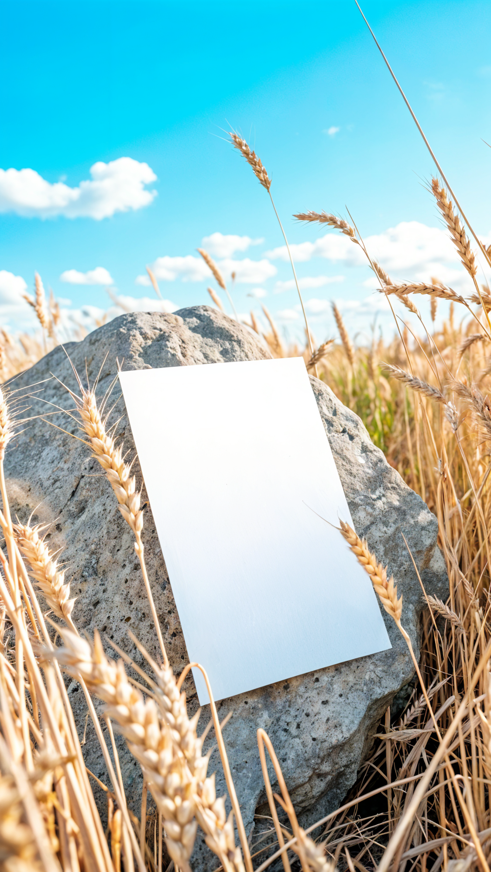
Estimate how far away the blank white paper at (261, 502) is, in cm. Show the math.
Endpoints: (198, 365), (294, 677)
Physical size ≈ 27.2 cm
Apparent size = √((294 − 198)² + (677 − 365)²) = 326 px
Focal length ≈ 650 px
Distance from the camera = focal length × physical size / apparent size = 650 × 27.2 / 326 = 54.2 cm
